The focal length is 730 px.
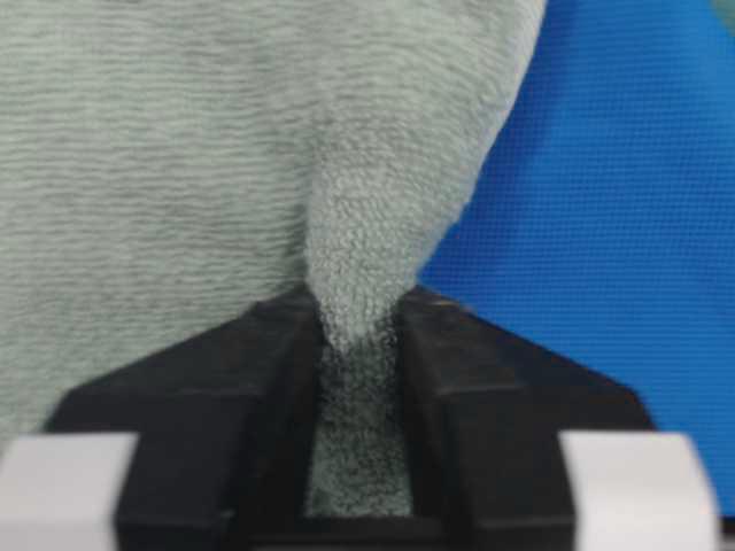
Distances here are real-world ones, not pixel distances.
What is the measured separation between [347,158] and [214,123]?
0.089 ft

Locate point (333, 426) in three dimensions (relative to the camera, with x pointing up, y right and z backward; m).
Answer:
(-0.027, -0.004, -0.126)

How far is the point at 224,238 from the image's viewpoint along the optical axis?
5.24 inches

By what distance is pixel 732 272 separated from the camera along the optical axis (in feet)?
0.41

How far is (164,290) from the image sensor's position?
0.13 m

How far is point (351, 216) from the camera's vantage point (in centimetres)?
12.1

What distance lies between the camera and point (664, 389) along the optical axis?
95 millimetres

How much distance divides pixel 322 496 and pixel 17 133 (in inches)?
3.34

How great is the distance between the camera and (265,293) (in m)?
0.14

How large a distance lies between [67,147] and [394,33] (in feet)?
0.20

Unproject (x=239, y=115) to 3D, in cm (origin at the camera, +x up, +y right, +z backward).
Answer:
(2.8, -2.1, -13.1)

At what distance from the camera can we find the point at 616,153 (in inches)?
5.02

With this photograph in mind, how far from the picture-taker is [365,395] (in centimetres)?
12.6

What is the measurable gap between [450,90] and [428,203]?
0.062 ft

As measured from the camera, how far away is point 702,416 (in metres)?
0.09

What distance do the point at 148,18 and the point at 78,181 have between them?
3.2cm

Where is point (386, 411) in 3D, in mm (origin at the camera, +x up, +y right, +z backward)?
(-24, 6, -126)

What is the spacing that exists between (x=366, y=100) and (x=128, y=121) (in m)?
0.04
